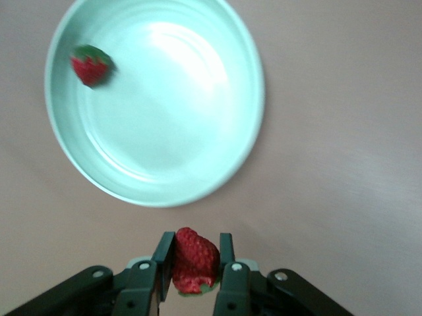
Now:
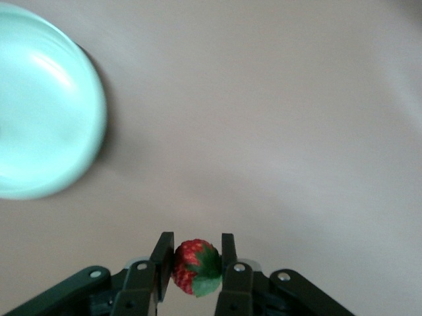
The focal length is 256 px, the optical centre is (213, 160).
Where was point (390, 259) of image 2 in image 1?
out of view
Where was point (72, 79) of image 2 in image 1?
[223, 70]
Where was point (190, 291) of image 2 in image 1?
moved
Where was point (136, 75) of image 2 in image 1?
[306, 71]
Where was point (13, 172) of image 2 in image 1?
[138, 172]
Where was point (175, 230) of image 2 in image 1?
[311, 277]
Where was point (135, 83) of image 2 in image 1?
[301, 83]
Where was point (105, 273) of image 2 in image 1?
on the gripper
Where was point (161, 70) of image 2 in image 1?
[342, 68]
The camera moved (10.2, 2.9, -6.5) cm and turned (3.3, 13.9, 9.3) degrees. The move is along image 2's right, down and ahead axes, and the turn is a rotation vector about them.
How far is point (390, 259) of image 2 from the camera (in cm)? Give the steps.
Same point in image 1: out of view, so can't triangulate
Depth by eye ≈ 35.9 cm
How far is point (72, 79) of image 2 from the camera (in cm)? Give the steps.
Same point in image 1: (223, 70)
Lens distortion: small
Without the rotation = (223, 70) rotated by (-3.3, -13.9, -9.3) degrees = (147, 89)
Disparity in x = 147 - 72 = 75 px
Pixels from centre = 147 - 213 = -66 px
Depth = (focal length * move right - pixels from centre * move ahead) / disparity = (256 * 10.2 - (-66) * (-6.5)) / 75 = (2611.2 - 429) / 75 = 2182.2 / 75 = 29.1 cm
